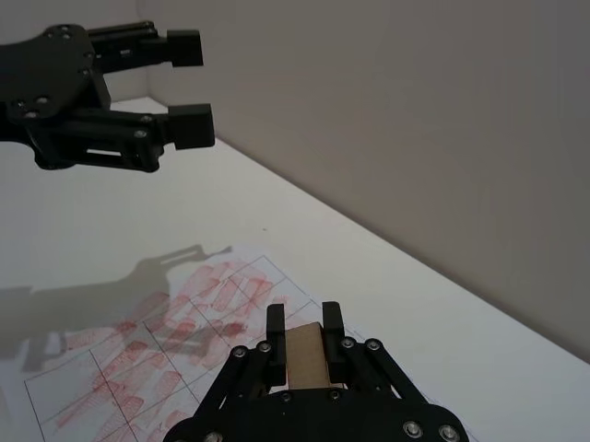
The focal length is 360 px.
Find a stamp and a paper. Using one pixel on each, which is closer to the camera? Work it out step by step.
Stamp: at (308, 357), depth: about 14.8 cm
Paper: at (184, 317), depth: about 29.2 cm
Depths: 14.8 < 29.2
Answer: stamp
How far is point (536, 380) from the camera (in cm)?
25.7
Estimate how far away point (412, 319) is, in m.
0.299
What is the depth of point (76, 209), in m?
0.395
